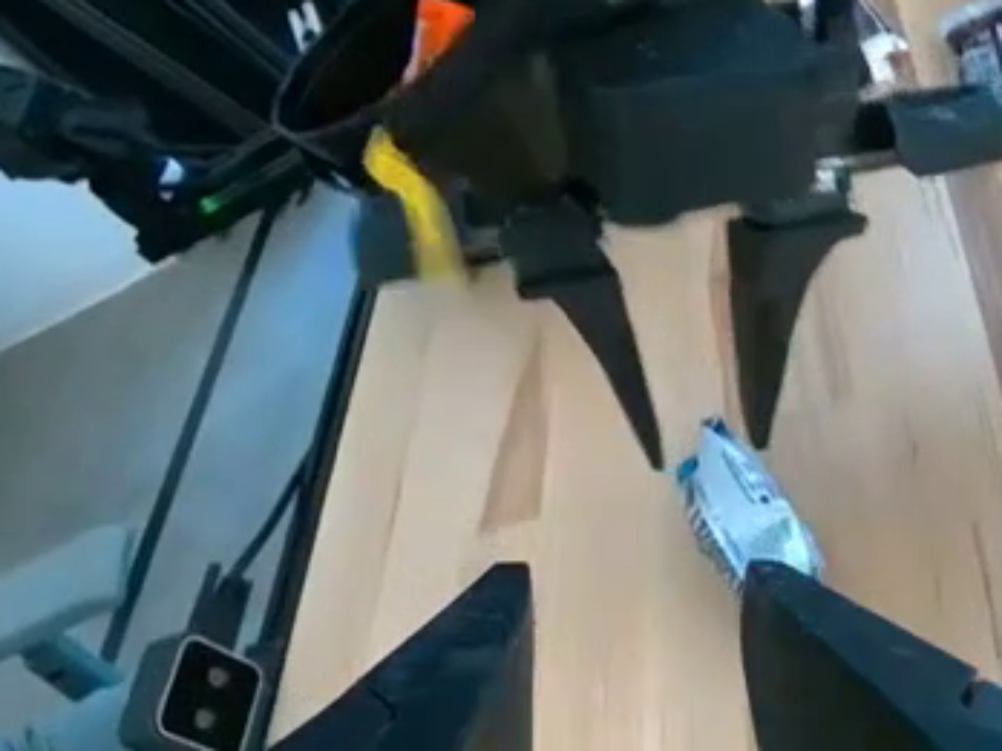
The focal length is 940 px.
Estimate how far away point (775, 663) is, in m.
0.09
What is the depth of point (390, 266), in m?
0.26
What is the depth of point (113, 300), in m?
3.18
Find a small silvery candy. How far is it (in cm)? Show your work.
Position in the image: (738, 510)
Endpoints: (700, 541), (778, 487)
Size in pixels = sqrt((778 - 700)**2 + (541 - 487)**2) = 95 px
Actual size ~ 3.3 cm
Depth = focal length * actual size / size in pixels = 940 * 3.3 / 95 = 32.7 cm
